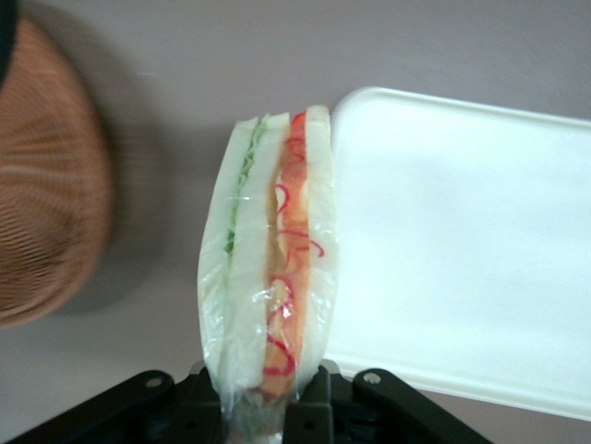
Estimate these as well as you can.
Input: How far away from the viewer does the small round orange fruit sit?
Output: no small round orange fruit in this image
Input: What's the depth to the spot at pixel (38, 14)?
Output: 289 millimetres
